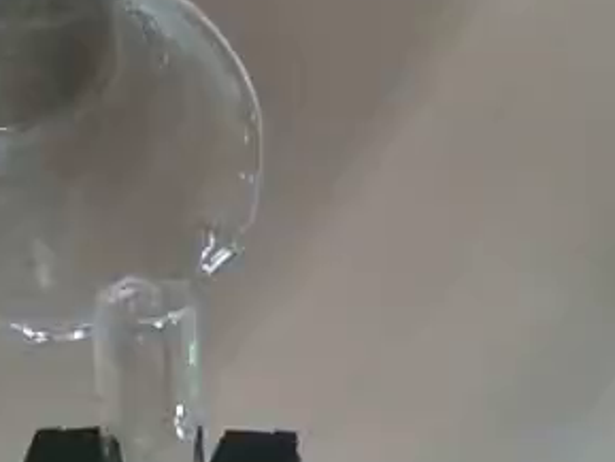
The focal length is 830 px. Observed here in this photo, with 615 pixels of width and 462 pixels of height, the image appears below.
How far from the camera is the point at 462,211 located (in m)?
0.324

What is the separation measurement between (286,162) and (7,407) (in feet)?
0.433

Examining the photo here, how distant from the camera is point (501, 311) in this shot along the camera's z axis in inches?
14.19

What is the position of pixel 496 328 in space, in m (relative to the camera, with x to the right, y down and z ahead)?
(0.080, 0.042, 0.365)

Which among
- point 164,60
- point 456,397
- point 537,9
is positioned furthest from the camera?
point 456,397

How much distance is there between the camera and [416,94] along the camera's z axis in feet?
0.949

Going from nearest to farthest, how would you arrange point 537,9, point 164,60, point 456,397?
point 164,60 → point 537,9 → point 456,397

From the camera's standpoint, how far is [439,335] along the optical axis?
0.353 m

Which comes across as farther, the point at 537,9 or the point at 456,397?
the point at 456,397

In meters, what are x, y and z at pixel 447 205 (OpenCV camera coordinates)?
(0.052, -0.010, 0.319)

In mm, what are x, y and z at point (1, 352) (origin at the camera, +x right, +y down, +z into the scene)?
(-105, 42, 274)

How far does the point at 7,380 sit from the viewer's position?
11.02 inches

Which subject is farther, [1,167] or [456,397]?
[456,397]

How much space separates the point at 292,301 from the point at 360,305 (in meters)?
0.030

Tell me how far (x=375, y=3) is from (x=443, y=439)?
0.213m

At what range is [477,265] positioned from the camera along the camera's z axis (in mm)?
341

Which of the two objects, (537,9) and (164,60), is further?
(537,9)

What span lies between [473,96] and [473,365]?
0.424ft

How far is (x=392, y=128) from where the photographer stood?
0.957 ft

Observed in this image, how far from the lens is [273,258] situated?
29.9cm

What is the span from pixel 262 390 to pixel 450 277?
8.8cm

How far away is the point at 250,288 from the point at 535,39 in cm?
13.4

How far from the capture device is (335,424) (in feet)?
1.166
